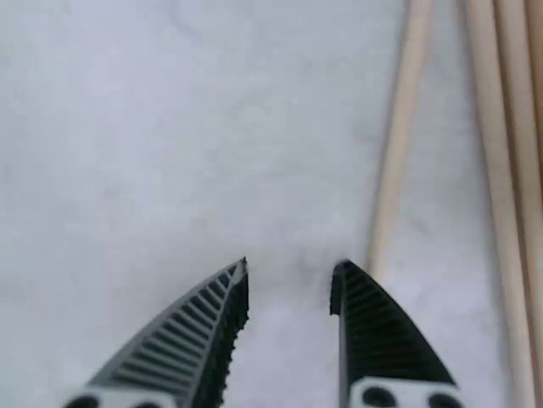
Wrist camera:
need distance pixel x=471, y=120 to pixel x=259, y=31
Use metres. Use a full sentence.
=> Measured point to point, pixel x=471, y=120 and pixel x=259, y=31 are 0.080 metres apart.
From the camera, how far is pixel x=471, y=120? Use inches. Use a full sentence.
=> The z-distance from the camera to pixel x=471, y=120 is 5.3 inches.
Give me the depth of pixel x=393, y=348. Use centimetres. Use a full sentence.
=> Pixel x=393, y=348 is at a depth of 9.2 centimetres.
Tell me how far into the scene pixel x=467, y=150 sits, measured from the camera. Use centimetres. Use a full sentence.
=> Pixel x=467, y=150 is at a depth of 14.0 centimetres.
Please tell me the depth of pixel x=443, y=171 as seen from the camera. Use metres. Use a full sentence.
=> In camera coordinates, pixel x=443, y=171 has a depth of 0.143 metres.
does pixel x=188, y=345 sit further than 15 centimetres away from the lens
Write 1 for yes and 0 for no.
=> 0
